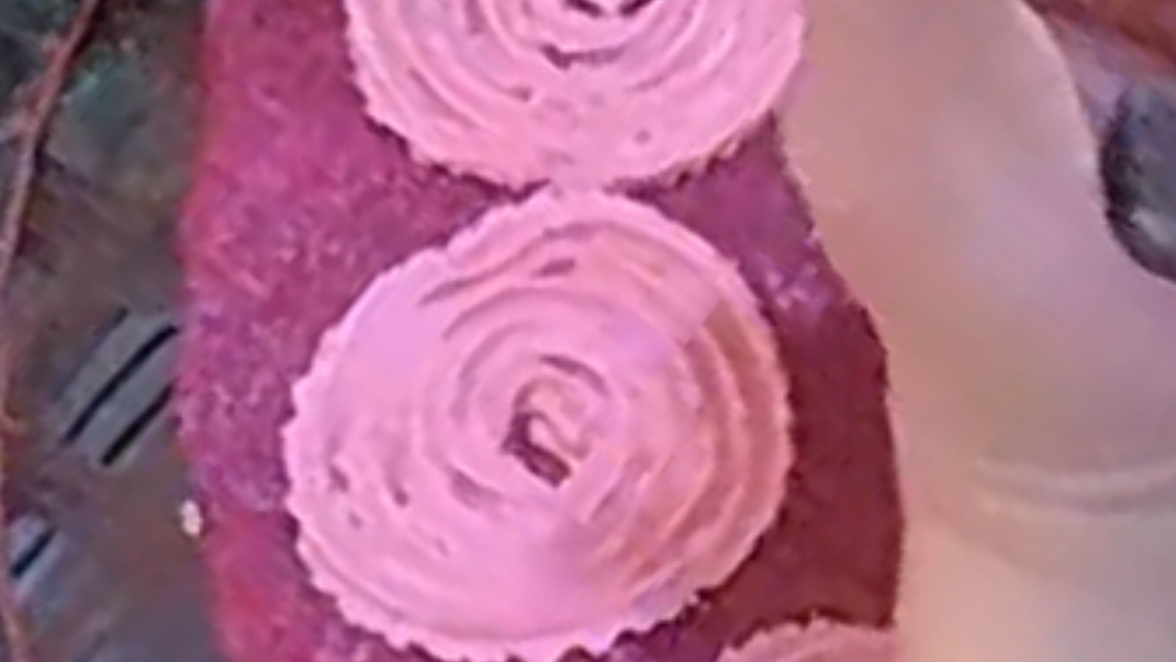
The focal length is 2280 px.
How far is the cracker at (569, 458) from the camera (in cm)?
37.4
